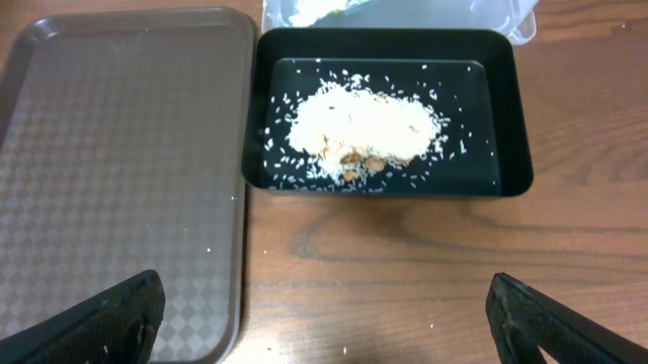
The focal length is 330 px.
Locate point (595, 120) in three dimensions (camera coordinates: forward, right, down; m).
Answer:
(0.355, 0.300, -0.065)

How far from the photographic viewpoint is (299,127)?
1.185ft

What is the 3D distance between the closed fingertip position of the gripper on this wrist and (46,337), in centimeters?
6.2

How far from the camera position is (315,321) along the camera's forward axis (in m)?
0.305

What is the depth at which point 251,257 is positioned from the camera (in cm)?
32.5

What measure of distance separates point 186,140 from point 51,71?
0.206 m

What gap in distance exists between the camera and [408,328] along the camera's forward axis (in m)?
0.300

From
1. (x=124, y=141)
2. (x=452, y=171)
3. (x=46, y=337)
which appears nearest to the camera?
(x=46, y=337)

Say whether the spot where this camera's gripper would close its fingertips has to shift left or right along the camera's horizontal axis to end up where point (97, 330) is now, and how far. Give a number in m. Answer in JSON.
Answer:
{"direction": "left", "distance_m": 0.048}

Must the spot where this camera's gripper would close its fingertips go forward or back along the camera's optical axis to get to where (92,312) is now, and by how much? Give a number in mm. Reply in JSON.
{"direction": "back", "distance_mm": 23}

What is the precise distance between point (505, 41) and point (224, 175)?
326mm

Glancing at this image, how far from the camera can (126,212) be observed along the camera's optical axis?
340mm

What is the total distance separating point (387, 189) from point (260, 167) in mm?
134

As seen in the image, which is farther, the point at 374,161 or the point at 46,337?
the point at 374,161

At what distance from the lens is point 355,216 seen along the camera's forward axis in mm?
332

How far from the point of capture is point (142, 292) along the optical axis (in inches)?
3.39

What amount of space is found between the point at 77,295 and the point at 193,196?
14.4 centimetres

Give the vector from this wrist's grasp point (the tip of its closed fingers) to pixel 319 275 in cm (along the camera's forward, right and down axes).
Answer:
(22.2, -0.1, 5.7)

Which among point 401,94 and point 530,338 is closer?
point 530,338

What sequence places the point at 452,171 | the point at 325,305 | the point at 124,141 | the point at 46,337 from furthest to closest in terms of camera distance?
the point at 124,141 → the point at 452,171 → the point at 325,305 → the point at 46,337

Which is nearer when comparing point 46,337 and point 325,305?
point 46,337

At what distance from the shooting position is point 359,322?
0.303 metres

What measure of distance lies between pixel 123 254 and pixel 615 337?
14.57 inches

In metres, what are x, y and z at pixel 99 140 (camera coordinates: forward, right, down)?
(0.367, -0.249, -0.046)

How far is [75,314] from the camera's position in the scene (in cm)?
7.0

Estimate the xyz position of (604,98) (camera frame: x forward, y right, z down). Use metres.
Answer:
(0.363, 0.317, -0.091)
